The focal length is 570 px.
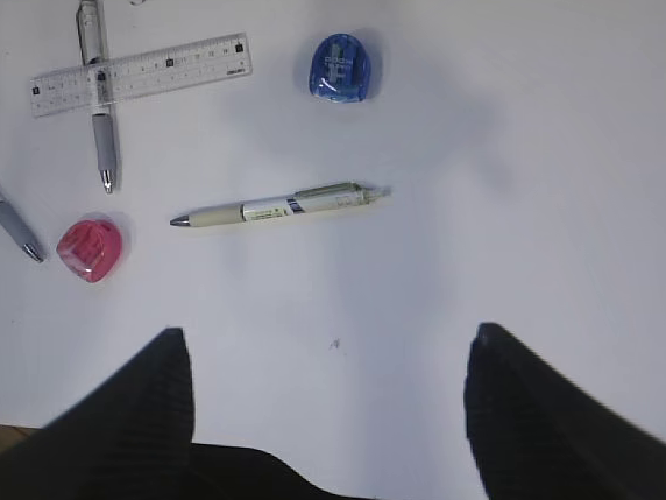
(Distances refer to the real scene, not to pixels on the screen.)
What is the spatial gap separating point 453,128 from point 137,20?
0.772 ft

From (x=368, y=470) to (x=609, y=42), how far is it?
0.30 metres

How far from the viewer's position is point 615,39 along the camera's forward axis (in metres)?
0.33

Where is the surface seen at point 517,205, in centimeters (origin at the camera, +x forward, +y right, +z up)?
(34.6, 11.2, 2.7)

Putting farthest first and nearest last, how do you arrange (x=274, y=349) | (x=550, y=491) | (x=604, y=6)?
(x=274, y=349)
(x=604, y=6)
(x=550, y=491)

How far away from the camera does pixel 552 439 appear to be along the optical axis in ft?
0.27

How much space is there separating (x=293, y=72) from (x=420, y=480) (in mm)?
274

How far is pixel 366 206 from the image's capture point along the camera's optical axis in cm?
36.7

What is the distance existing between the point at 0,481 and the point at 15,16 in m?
0.45

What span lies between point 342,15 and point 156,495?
331 mm

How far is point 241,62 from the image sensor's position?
383 millimetres

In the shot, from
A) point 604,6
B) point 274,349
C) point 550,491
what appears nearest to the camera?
point 550,491

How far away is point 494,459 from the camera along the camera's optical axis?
0.348 ft

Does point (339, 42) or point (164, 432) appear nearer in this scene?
point (164, 432)

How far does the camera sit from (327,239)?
374mm

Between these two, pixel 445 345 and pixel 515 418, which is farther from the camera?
pixel 445 345

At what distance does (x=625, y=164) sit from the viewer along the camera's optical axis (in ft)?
1.09

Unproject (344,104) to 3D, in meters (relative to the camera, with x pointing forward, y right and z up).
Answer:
(0.368, 0.007, 0.095)

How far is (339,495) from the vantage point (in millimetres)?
382

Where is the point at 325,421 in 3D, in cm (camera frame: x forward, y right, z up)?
(38.1, -0.5, -11.2)

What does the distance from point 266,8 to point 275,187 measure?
120 mm

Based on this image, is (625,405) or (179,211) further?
(179,211)

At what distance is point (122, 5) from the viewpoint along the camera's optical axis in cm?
40.2
